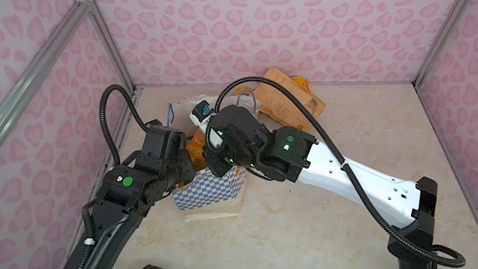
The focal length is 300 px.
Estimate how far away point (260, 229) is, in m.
0.87
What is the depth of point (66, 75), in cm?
88.5
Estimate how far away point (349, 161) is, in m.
0.48
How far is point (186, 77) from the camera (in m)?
1.24
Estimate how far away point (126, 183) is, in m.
0.47
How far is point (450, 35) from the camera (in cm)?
105.9
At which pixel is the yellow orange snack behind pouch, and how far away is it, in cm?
(299, 79), 117.8 cm
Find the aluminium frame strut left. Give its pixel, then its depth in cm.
(78, 11), 87.7 cm
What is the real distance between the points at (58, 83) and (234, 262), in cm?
69.8
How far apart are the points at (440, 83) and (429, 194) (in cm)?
84.1
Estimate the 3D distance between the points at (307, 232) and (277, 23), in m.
0.69
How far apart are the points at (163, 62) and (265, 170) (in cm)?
82.6
